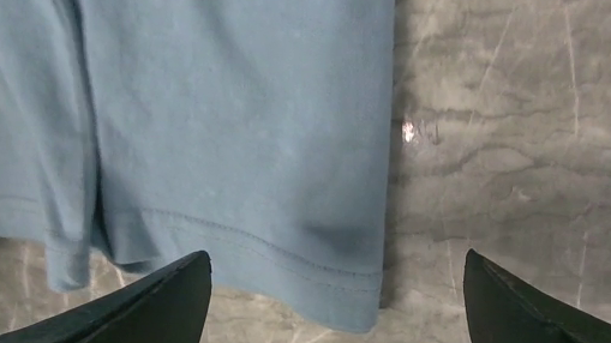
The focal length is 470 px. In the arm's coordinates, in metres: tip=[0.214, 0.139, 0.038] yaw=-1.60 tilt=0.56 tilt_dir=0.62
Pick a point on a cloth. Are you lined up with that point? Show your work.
Cloth: pixel (175, 84)
Where the gripper would land: (359, 233)
Error right in the image ≈ -0.074 m
Error up in the image ≈ 0.047 m
Image right, in the arm's axes = (cos(yaw), sin(yaw)) = (cos(-1.60), sin(-1.60)) = (-0.029, -1.000)
Image up, in the arm's axes = (-sin(yaw), cos(yaw)) = (1.000, -0.029)
Move = error right × image right + error up × image up = -0.074 × (-0.029, -1.000) + 0.047 × (1.000, -0.029) = (0.049, 0.073) m
Target = tip + move = (0.214, 0.139) + (0.049, 0.073) = (0.263, 0.212) m
Distance to move = √(0.049² + 0.073²) = 0.088 m
Lined up (within 0.02 m)? 0.088 ≥ 0.02, so no
